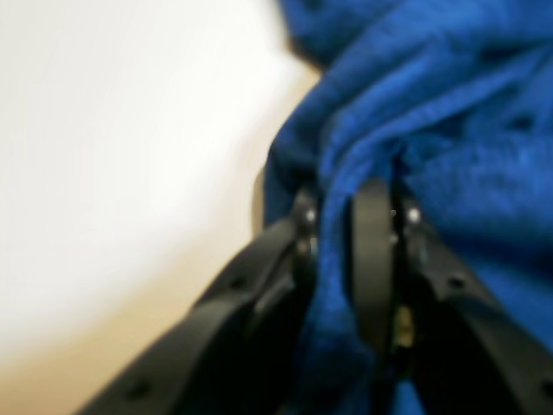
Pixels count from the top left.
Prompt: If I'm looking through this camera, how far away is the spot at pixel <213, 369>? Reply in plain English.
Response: The depth is 0.068 meters.

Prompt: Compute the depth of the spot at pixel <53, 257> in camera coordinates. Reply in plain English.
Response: 0.123 meters from the camera.

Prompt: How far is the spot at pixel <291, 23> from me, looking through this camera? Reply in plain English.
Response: 0.140 meters or so.

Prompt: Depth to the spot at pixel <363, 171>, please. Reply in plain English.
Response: 0.112 meters, roughly.

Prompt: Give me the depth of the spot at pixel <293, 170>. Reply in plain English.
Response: The depth is 0.125 meters.

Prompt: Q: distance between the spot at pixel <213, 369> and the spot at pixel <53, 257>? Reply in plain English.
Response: Best guess: 0.072 meters.

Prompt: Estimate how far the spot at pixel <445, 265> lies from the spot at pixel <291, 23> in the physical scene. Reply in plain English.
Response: It comes to 0.088 meters.

